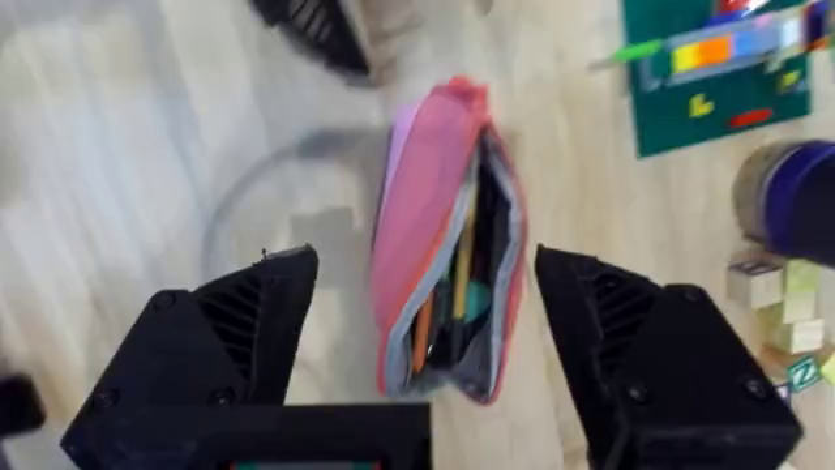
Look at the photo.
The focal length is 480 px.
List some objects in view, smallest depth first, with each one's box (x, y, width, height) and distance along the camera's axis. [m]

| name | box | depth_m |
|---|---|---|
| pink pencil case | [371, 78, 156, 325] | 0.306 |
| yellow pencil | [453, 181, 26, 140] | 0.362 |
| orange pencil | [412, 291, 22, 82] | 0.367 |
| wooden letter block | [728, 260, 55, 49] | 0.410 |
| wooden letter block | [783, 260, 36, 64] | 0.416 |
| wooden letter block | [768, 319, 58, 35] | 0.425 |
| wooden letter block | [788, 356, 34, 37] | 0.432 |
| wooden letter block | [775, 383, 17, 24] | 0.433 |

